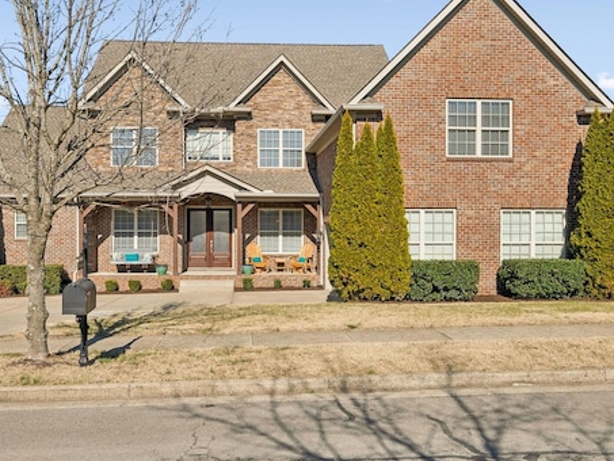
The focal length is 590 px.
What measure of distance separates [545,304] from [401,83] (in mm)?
6938

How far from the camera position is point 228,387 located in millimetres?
7622

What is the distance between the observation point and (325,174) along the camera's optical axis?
19.7m

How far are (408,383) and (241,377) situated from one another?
7.23 ft

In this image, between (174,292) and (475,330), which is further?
(174,292)

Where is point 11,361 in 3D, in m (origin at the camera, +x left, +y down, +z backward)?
(4.39, 1.94, -8.63)

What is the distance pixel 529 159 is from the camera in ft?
56.0

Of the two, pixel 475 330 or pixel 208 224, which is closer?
pixel 475 330

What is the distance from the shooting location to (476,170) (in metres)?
16.9

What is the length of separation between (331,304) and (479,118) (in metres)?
6.90

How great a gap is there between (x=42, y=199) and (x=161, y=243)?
1301cm

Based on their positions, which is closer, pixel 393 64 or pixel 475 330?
pixel 475 330

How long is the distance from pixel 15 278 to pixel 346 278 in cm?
1136

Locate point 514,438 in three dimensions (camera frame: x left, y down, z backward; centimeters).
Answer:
(-204, 205, -599)

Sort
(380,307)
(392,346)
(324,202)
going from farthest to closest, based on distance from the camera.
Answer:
1. (324,202)
2. (380,307)
3. (392,346)

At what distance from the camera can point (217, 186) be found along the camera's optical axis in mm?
20141

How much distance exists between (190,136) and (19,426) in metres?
16.1

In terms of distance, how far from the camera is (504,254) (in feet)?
56.3

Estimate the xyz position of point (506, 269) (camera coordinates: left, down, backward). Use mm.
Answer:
(-5463, 1053, -16508)

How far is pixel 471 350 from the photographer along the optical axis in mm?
9431

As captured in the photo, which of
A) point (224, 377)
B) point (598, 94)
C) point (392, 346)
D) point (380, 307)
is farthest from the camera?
point (598, 94)

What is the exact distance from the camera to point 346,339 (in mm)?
10521

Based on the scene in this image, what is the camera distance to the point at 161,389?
7.55 metres
